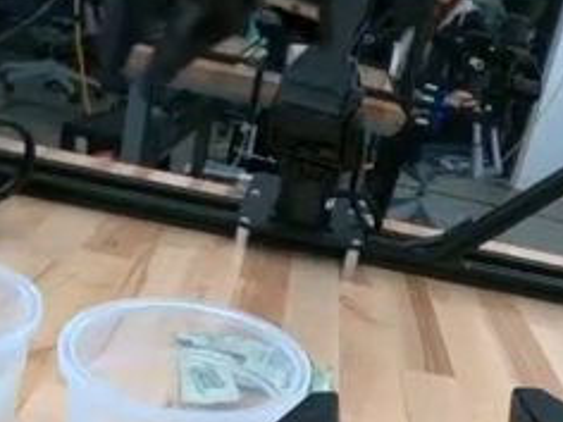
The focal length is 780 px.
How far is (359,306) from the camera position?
63.5 cm

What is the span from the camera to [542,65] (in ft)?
10.692

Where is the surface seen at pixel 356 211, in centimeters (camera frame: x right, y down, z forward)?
(7.4, 0.1, 75.4)

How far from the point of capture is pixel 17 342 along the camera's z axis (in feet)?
1.045

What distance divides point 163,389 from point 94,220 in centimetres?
37.4

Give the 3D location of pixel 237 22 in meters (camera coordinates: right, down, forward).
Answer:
(-0.023, -0.105, 0.454)

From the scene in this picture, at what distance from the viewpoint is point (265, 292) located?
62.8cm

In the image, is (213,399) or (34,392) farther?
(34,392)

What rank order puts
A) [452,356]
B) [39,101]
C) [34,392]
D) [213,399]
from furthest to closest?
1. [39,101]
2. [452,356]
3. [34,392]
4. [213,399]

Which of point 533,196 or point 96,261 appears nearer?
point 96,261

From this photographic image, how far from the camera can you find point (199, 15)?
1.426ft

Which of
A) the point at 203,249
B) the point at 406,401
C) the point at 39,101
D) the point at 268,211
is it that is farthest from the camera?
the point at 39,101

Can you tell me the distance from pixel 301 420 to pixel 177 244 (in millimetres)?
608

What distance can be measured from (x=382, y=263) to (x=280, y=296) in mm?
161

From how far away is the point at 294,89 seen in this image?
2.278 ft

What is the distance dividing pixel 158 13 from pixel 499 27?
3.149 metres

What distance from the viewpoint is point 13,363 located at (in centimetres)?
32.3

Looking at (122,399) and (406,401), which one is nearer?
(122,399)

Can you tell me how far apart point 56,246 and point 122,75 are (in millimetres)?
238

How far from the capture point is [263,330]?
1.166ft

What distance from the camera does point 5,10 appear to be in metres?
3.773

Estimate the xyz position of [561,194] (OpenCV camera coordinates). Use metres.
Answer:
(0.267, -0.016, 0.717)

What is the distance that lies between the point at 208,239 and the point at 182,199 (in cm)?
7.3
